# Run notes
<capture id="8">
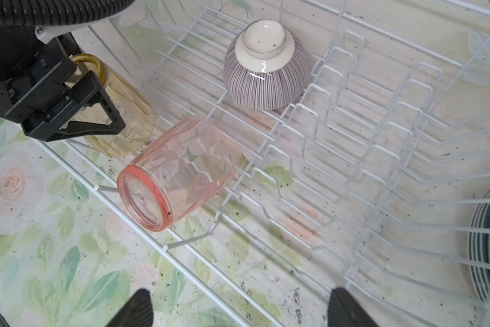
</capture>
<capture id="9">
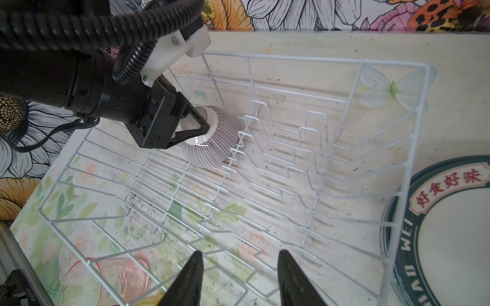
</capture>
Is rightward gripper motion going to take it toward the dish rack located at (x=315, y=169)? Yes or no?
Yes.
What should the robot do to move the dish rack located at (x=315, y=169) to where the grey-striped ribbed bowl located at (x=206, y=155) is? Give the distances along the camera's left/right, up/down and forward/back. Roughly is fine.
Left 17 cm; up 2 cm; forward 3 cm.
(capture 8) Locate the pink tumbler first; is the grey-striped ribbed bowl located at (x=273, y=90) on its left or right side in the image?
Right.
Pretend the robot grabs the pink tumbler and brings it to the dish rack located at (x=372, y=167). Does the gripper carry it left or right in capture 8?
Right.
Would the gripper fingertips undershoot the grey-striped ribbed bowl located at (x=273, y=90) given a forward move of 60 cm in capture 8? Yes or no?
No.
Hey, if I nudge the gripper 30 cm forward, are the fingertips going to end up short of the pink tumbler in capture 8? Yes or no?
No.
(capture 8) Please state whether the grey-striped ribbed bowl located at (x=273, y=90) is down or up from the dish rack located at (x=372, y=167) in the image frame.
Up.
